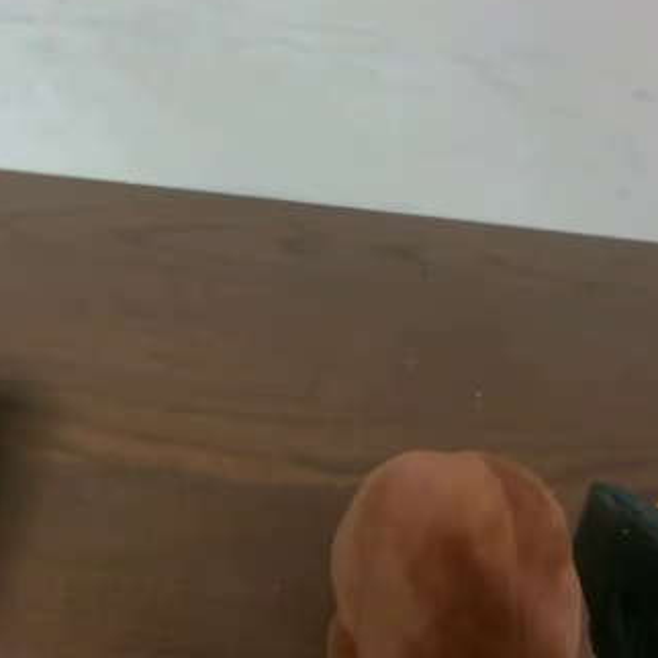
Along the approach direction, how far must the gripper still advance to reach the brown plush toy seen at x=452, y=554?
3.0 inches forward.
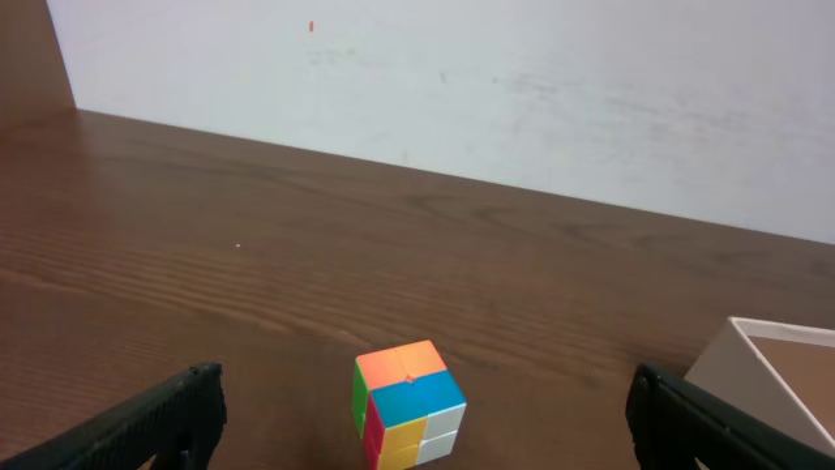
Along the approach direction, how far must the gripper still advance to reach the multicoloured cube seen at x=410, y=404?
3.6 inches forward.
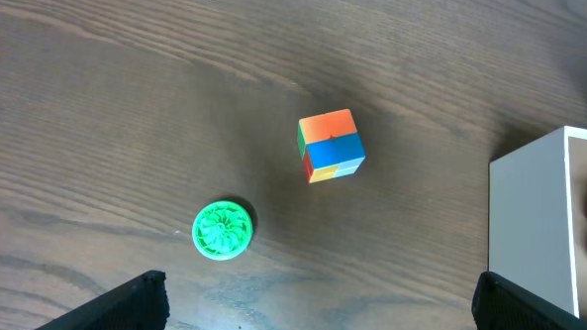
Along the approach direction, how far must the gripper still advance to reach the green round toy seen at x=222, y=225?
6.4 inches forward.
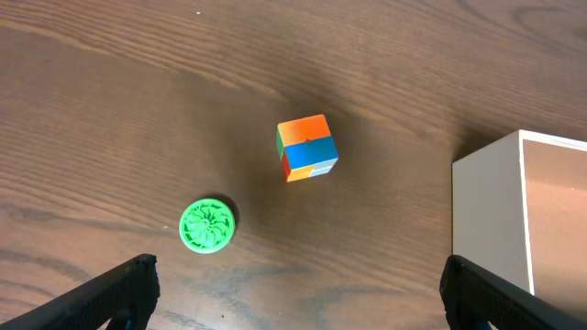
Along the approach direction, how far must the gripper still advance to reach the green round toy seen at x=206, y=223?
6.3 inches forward.
